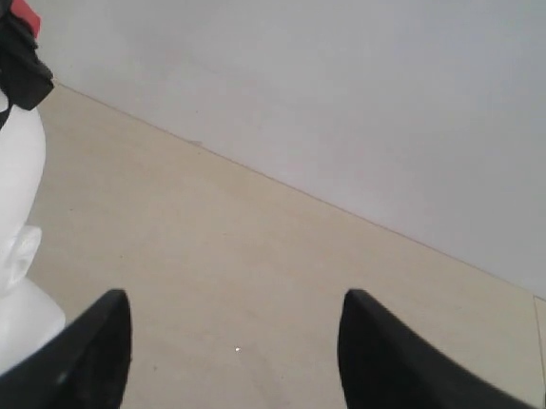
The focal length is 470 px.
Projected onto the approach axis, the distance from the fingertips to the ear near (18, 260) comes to 0.167 metres.
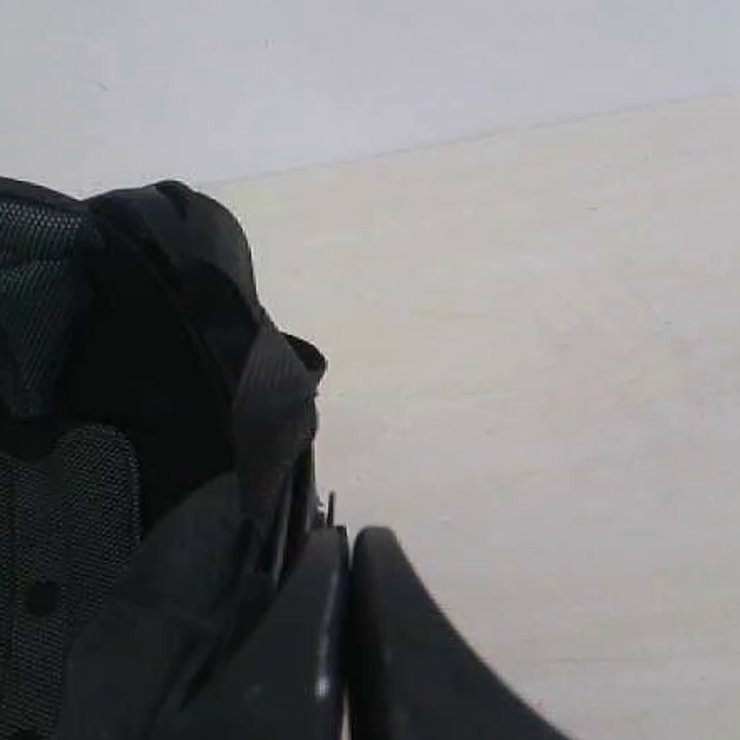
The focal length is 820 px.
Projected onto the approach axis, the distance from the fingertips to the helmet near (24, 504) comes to 0.171 metres.
